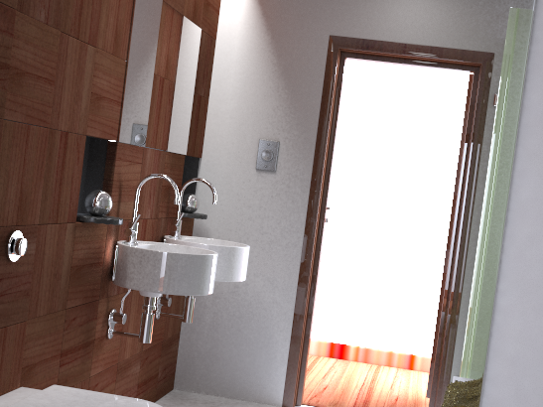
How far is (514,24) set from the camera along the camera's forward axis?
6.76ft

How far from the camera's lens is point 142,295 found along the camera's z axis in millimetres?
2233

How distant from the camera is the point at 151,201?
7.31 ft

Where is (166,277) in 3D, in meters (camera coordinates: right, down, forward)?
(-0.26, 0.19, 2.22)

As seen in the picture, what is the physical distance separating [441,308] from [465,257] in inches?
5.3

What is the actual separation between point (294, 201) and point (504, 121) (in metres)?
0.54

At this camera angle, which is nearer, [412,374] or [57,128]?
[412,374]

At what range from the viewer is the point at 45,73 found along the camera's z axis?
228 cm

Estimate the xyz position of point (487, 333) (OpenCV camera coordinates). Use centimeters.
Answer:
(52, 31, 207)

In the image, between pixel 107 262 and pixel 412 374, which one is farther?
pixel 107 262

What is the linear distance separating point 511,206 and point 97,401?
1143 millimetres

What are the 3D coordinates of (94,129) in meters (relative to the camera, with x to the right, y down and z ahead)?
(-0.44, -0.19, 2.25)

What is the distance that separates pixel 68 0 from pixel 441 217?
1.08 m

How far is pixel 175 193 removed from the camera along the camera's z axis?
2.22 meters

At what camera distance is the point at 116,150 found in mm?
2244

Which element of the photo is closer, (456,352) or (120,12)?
(456,352)

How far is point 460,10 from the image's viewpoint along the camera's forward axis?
2.09m

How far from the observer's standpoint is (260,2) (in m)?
2.18

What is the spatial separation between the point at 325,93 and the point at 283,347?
631 mm

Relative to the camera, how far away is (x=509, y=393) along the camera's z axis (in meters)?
2.08

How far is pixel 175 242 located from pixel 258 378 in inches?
15.6
